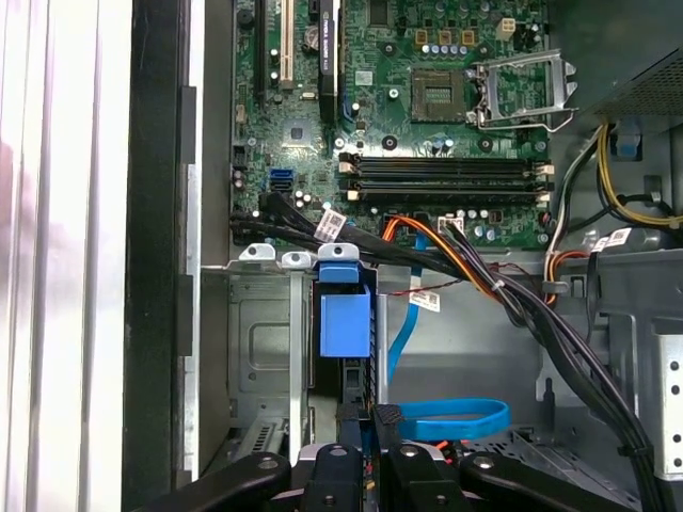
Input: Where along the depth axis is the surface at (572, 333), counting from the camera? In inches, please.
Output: approx. 9.8 inches
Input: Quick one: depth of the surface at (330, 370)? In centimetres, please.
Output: approx. 18.5 centimetres
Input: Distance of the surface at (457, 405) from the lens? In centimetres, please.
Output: approx. 21.5 centimetres
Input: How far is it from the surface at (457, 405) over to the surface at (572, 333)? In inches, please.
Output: approx. 3.6 inches
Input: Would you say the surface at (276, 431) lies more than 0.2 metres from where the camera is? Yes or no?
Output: yes
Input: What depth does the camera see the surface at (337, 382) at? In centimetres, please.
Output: approx. 18.6 centimetres
